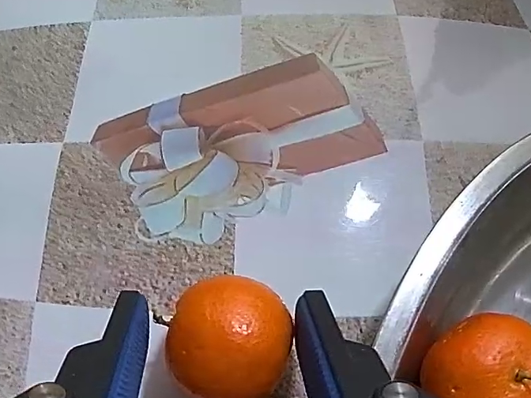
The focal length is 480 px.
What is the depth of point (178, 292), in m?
0.15
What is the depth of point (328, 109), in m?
0.17
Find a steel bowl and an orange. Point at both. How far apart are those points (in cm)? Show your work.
Steel bowl: at (480, 191), depth ≈ 12.0 cm
Orange: at (229, 343), depth ≈ 10.9 cm
Gap in the image plane ≈ 7.8 cm
Depth gap = 12.0 − 10.9 = 1.1 cm
Straight-line distance = √(gap in the image plane² + depth gap²) = √(7.8² + 1.1²) = 7.9 cm
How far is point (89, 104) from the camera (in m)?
0.18
